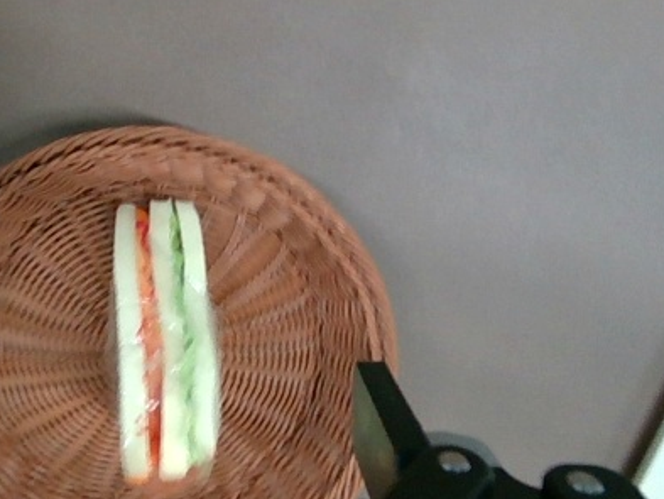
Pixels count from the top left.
Question: Figure out the length of the sandwich. (in centimeters) Number only.
Answer: 14.7

Question: I'd like to know the width of the sandwich. (in centimeters) Number only.
Answer: 5.0

Question: Compare the depth of the round reddish-brown woven basket and the sandwich. Which is farther?
Answer: round reddish-brown woven basket

Question: Now find how far the sandwich near (169, 359) is from the round reddish-brown woven basket near (4, 298). (in centimeters) Number only.
Answer: 13.6

